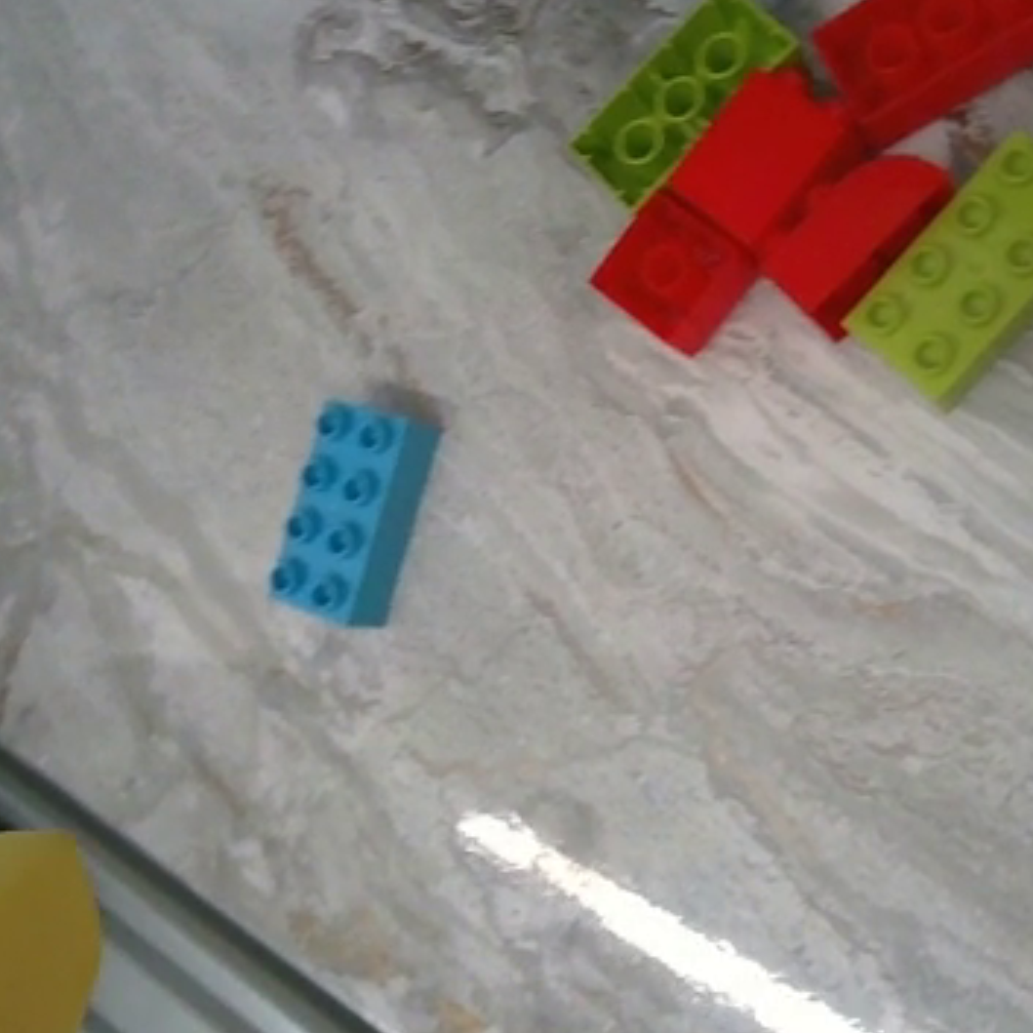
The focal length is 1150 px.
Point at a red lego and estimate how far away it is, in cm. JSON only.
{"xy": [978, 10], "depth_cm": 28.5}
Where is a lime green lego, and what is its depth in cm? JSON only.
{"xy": [978, 273], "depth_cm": 27.7}
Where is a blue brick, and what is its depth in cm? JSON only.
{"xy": [367, 469], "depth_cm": 33.9}
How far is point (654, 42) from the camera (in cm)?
34.5
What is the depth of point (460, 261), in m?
0.360
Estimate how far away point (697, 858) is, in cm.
30.1
